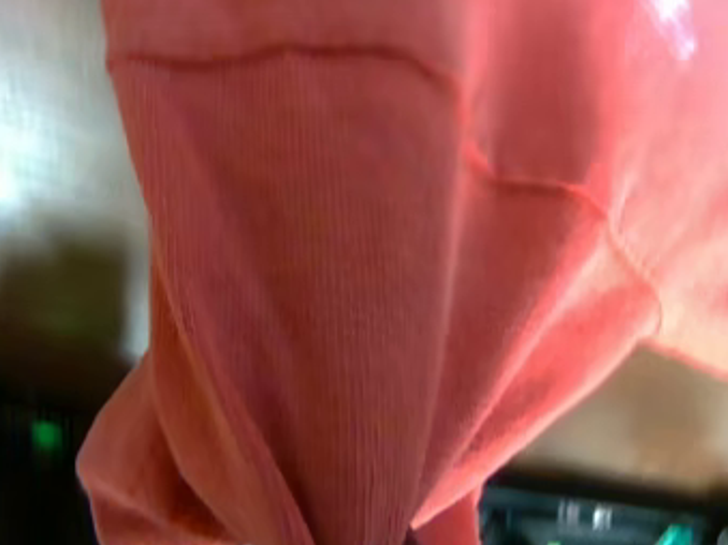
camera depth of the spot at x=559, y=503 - 378 mm
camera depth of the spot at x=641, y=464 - 415 mm
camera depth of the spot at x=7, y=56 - 224 mm
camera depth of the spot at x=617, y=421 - 391 mm
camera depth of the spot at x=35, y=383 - 270 mm
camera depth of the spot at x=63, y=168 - 243 mm
